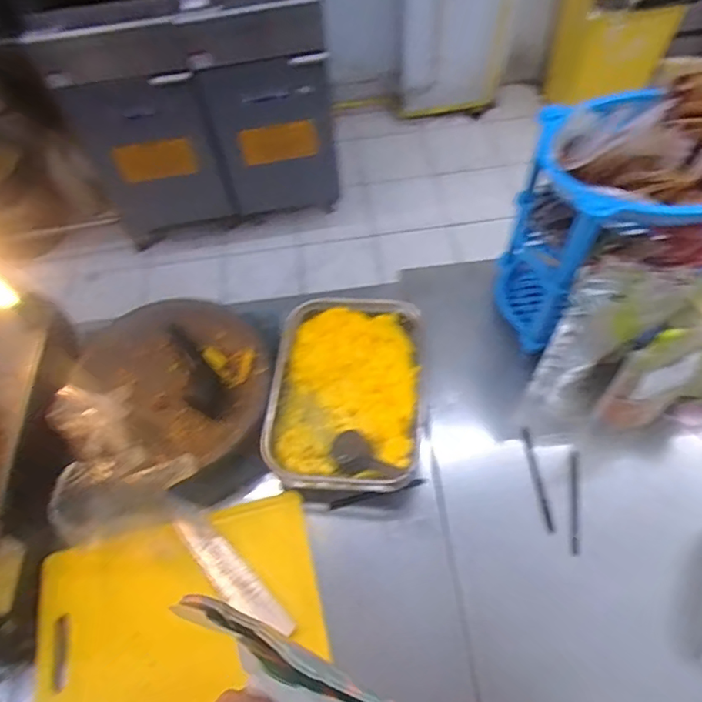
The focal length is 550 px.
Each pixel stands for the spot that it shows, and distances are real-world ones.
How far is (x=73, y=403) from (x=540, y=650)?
63.8 cm

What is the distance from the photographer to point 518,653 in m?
0.641

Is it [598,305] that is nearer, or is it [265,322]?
[598,305]

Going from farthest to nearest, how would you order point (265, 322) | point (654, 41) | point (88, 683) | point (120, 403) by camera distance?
point (654, 41) → point (265, 322) → point (120, 403) → point (88, 683)

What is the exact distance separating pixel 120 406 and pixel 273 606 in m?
0.334

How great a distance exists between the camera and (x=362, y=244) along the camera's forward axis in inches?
80.09

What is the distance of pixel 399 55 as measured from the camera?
7.000 ft

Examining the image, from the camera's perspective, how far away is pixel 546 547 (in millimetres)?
699

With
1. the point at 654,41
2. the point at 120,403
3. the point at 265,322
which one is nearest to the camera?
the point at 120,403

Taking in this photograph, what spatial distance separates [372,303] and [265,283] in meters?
1.157

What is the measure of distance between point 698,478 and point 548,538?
0.771ft

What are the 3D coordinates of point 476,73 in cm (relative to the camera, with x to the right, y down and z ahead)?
(48.3, -107.1, 210.8)

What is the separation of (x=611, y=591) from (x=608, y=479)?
144 mm

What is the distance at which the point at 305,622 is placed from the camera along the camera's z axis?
2.359 ft

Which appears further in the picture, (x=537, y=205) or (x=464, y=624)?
(x=537, y=205)

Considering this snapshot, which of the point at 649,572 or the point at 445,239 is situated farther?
the point at 445,239

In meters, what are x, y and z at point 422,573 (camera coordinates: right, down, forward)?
(0.089, 0.279, 0.685)

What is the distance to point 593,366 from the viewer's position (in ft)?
2.447

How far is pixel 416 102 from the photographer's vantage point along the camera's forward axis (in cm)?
222.9

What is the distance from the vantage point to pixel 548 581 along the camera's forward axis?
0.680 m

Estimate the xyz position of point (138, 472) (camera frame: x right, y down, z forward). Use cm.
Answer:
(-26.0, 14.9, 67.1)

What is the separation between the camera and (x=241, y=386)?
2.525 feet

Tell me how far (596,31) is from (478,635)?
191.9 cm
